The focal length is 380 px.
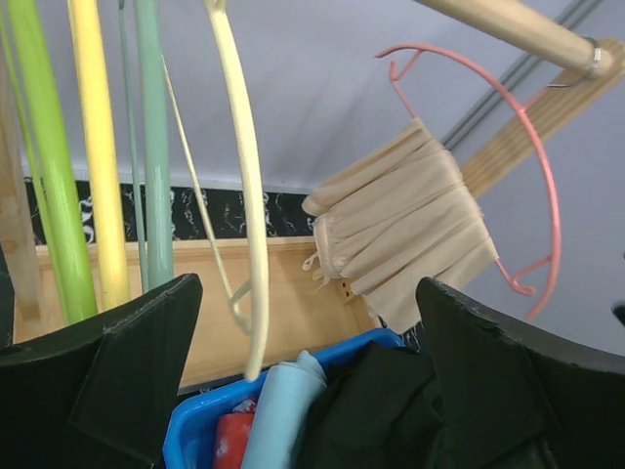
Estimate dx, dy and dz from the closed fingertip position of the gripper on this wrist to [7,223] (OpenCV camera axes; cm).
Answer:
(-21.1, -3.0, 11.3)

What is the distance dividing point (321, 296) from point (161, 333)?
2.202 feet

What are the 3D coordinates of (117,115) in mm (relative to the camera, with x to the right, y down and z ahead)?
(-327, -203, 628)

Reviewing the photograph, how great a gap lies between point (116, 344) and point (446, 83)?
0.858 metres

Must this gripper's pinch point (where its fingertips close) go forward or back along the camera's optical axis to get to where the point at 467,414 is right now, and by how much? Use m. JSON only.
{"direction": "back", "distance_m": 0.045}

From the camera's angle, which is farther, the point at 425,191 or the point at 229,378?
the point at 229,378

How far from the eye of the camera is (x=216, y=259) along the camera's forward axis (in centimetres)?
65.6

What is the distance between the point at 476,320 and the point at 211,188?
2.517ft

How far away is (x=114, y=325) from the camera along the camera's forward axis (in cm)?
9.0

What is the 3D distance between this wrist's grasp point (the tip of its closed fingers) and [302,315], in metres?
0.594

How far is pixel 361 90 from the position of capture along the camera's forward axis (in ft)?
2.444

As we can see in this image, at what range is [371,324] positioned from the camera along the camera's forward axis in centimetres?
75.6

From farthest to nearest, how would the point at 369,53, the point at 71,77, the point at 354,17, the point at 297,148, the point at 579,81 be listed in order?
the point at 297,148, the point at 369,53, the point at 354,17, the point at 71,77, the point at 579,81

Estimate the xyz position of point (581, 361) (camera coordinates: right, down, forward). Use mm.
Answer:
(51, 23, 72)

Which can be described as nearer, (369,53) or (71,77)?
(71,77)

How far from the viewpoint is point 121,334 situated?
0.290 feet

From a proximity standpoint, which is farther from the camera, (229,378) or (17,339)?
(229,378)

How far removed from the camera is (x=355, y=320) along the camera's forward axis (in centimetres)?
77.9

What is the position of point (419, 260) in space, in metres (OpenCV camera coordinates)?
(0.143, 0.030, 0.516)

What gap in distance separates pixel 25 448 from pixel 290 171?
848 mm

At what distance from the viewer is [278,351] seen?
2.179 feet

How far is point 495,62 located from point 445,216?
0.500 m

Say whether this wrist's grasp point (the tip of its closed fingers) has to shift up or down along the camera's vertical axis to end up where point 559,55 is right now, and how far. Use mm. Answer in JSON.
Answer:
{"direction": "up", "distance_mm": 189}

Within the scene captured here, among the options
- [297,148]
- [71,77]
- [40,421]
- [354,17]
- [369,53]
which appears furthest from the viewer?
[297,148]

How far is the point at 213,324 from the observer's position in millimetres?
639

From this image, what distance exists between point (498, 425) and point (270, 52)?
2.105 feet

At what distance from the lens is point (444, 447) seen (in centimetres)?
44.7
